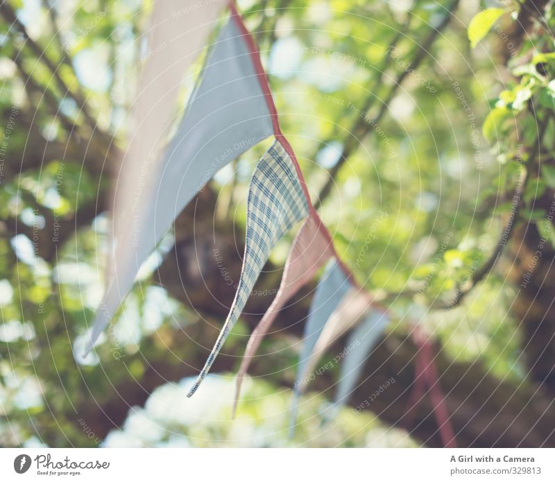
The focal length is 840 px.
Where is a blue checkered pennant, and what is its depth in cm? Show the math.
Location: (262, 230)
Opposite edges: (191, 394), (289, 157)
Span in pixels = sqrt((289 - 191)^2 + (394 - 157)^2) = 256 px
Actual span: about 22.1 cm
Distance from the camera = focal length * actual span / span in pixels = 840 * 22.1 / 256 = 72.5 cm
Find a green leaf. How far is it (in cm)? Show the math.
Location: (483, 24)
Opposite edges: (470, 40), (496, 8)
Span in pixels = sqrt((496 - 470)^2 + (40 - 8)^2) = 41 px
Actual span: about 3.7 cm
Distance from the camera = focal length * actual span / span in pixels = 840 * 3.7 / 41 = 75.8 cm
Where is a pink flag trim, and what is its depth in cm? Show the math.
Location: (290, 283)
Opposite edges: (233, 412), (320, 220)
Span in pixels = sqrt((320 - 233)^2 + (412 - 220)^2) = 211 px
Actual span: about 20.4 cm
Distance from the camera = focal length * actual span / span in pixels = 840 * 20.4 / 211 = 81.2 cm
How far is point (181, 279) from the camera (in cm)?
108.7
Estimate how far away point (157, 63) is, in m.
0.745
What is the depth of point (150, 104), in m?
0.770
